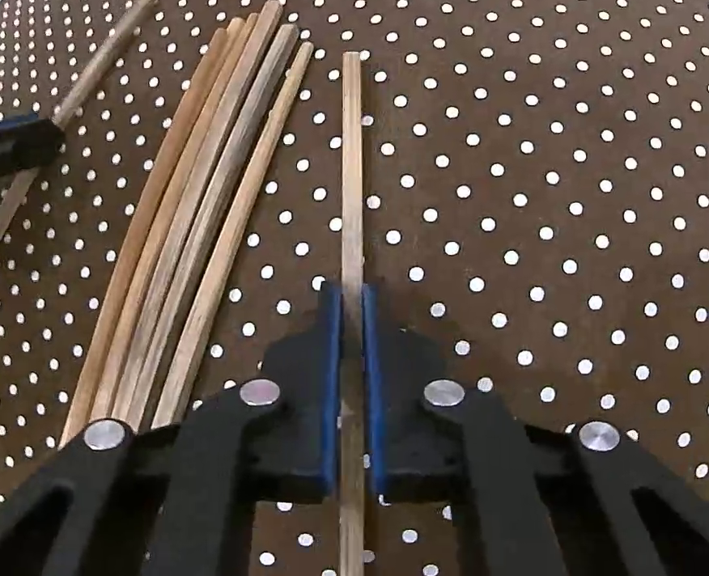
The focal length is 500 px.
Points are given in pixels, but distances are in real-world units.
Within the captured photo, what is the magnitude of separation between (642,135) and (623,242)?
3.9 cm

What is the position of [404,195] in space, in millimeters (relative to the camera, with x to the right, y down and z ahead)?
(15, -29, 153)

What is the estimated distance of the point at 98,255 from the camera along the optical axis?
167 millimetres

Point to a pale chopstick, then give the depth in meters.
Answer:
[351, 158], 0.154 meters

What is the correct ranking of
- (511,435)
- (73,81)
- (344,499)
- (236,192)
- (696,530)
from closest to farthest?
(696,530)
(511,435)
(344,499)
(236,192)
(73,81)

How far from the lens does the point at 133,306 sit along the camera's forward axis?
15.2 cm

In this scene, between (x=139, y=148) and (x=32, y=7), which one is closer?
(x=139, y=148)

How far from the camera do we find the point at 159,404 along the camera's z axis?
0.488ft

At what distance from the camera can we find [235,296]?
0.16 metres

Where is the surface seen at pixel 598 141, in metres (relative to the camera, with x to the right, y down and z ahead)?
(0.080, -0.044, 0.145)

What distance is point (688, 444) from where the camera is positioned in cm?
12.1

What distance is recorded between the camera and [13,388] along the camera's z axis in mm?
162

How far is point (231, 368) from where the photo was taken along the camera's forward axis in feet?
0.50

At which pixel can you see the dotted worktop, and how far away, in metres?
[631,77], 0.148 metres

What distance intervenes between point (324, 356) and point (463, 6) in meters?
0.14

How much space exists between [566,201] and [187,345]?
0.407 ft

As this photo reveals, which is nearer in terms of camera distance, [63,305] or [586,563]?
[586,563]

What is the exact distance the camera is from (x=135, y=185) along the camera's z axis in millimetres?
171

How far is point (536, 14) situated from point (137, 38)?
0.567ft
